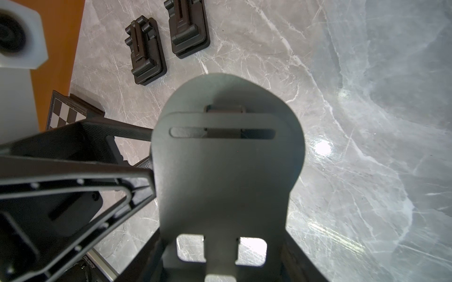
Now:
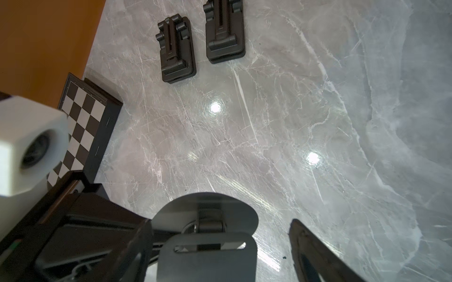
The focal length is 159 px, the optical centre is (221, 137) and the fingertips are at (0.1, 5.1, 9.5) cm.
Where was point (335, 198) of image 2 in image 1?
[316, 178]
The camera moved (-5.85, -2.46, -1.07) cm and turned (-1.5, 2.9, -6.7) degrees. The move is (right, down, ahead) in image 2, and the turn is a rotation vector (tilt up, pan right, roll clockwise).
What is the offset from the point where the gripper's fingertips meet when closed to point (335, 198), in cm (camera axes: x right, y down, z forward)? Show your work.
Match in image 1: (316, 178)
Lens distortion: small
With the camera's turn undone = (316, 178) rotated by (1.5, -2.9, 6.7) degrees = (300, 182)
Shift in x = 300 - 335 = -35 px
Pixels from centre = 300 - 221 = 79 px
Depth = (focal length · move right - pixels from centre · move ahead) / shift = (159 · (-5.85) - 79 · (-1.07)) / (-35) = (-930.15 - (-84.53)) / (-35) = -845.62 / (-35) = 24.2 cm
Right of the camera ≈ 17.6 cm
Down from the camera ≈ 8.7 cm
Offset = (right, down, depth) - fingertips = (17.6, 8.7, 24.2) - (0.1, 5.1, 9.5) = (17.5, 3.6, 14.7) cm
Would the fingertips close on that exact spot? no
